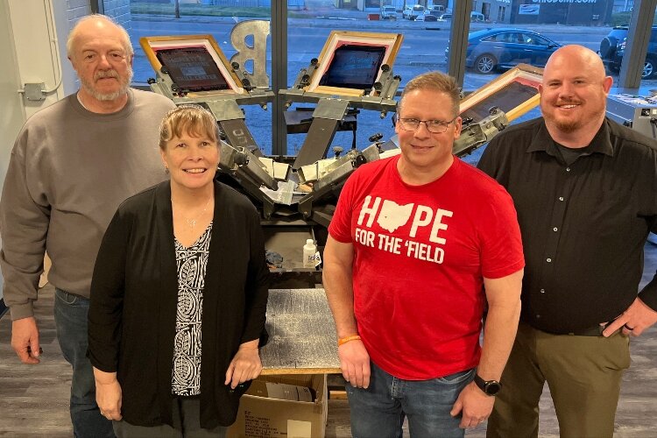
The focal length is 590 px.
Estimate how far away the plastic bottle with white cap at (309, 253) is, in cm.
247.1
